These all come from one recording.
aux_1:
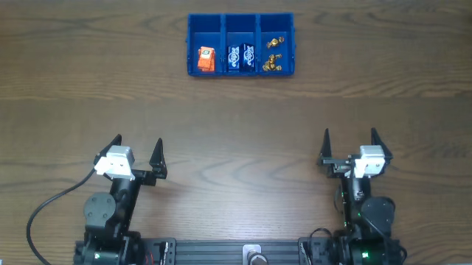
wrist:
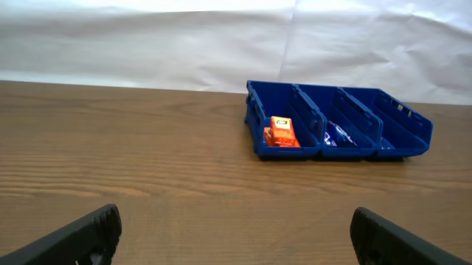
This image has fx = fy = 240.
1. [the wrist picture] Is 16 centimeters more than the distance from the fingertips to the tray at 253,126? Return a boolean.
false
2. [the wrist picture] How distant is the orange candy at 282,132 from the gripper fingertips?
roughly 31.2 centimeters
